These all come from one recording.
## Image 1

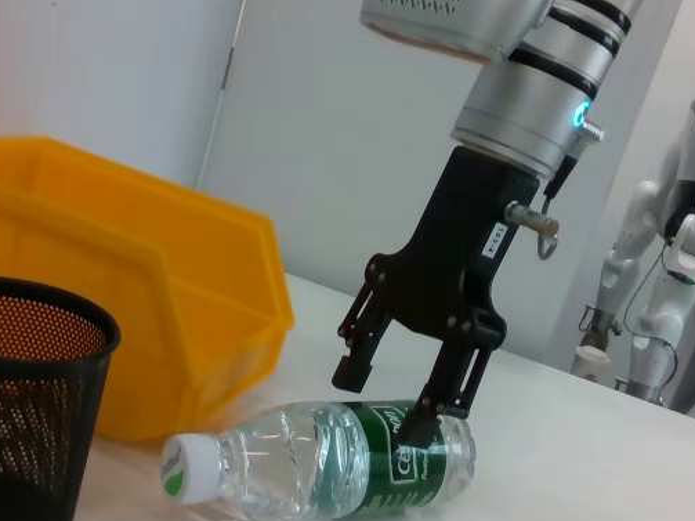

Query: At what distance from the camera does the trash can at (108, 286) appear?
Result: 16.9 inches
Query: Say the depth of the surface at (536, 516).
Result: 20.8 inches
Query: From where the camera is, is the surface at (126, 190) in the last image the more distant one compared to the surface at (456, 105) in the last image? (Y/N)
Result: N
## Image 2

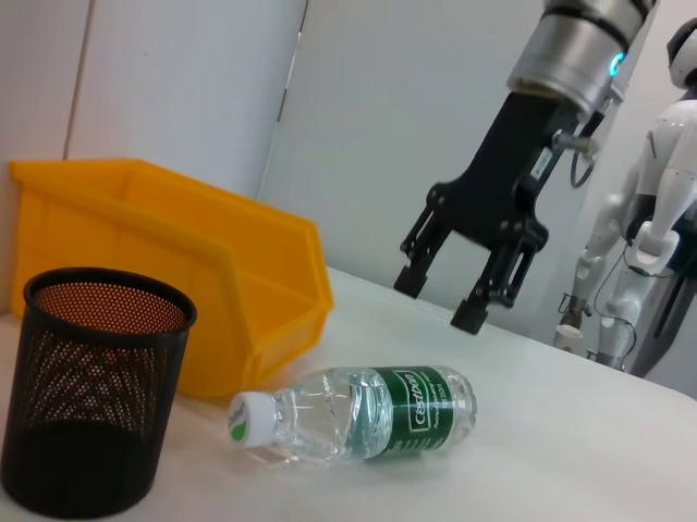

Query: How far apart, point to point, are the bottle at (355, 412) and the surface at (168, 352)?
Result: 5.5 inches
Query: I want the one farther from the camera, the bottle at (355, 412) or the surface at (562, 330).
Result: The surface at (562, 330)
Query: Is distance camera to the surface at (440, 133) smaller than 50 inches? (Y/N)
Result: Y
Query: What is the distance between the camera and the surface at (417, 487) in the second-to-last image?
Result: 17.7 inches
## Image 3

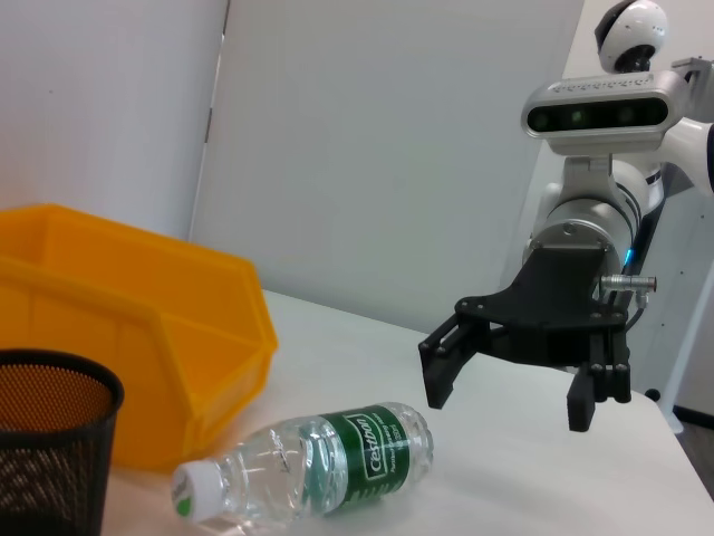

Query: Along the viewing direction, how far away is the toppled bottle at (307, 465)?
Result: 16.1 inches
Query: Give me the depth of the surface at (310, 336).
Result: 29.2 inches
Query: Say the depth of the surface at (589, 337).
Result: 14.6 inches
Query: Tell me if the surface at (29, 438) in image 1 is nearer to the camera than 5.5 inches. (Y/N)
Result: N
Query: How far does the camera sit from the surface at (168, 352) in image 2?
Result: 12.8 inches
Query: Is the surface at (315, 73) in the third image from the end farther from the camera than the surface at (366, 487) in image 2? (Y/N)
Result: Y
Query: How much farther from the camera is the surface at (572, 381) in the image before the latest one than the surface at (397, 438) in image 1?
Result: 11.2 inches
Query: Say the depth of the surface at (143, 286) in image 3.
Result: 21.5 inches
